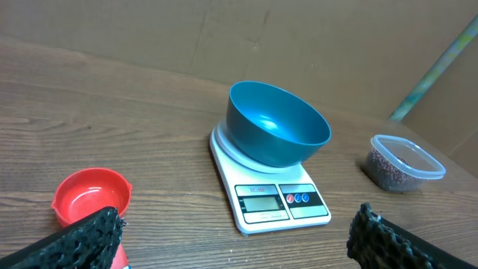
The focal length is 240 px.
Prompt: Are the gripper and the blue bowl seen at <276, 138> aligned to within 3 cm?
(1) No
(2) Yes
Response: 1

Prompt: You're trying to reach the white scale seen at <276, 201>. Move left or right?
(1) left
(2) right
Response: 2

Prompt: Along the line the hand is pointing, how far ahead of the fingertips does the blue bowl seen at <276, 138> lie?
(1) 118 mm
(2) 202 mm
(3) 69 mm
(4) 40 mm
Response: 2

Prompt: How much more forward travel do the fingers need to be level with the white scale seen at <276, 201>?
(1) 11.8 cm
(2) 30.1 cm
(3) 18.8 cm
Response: 3

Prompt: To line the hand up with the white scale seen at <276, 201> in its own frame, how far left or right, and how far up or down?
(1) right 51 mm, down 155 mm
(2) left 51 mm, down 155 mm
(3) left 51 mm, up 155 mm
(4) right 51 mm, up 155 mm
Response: 1

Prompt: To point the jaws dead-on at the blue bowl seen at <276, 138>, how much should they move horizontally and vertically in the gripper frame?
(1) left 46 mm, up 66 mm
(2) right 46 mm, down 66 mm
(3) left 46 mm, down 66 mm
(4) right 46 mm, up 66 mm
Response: 2

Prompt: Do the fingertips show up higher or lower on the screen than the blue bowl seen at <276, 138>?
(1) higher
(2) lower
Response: 2

